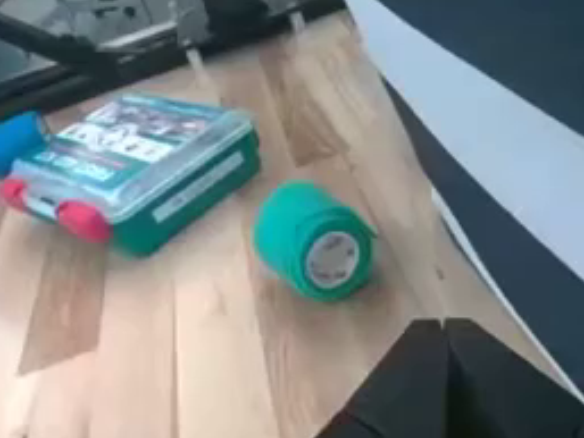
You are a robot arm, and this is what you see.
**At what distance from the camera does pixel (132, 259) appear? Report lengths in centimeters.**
Maybe 47.6 cm.

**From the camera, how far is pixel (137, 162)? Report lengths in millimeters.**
The depth is 476 mm.

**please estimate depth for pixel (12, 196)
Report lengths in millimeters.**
Maybe 525 mm.

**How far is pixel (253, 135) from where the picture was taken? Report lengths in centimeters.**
Around 50.6 cm.

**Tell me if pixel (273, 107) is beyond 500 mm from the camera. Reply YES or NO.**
YES

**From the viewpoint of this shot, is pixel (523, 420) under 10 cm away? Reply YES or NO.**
YES

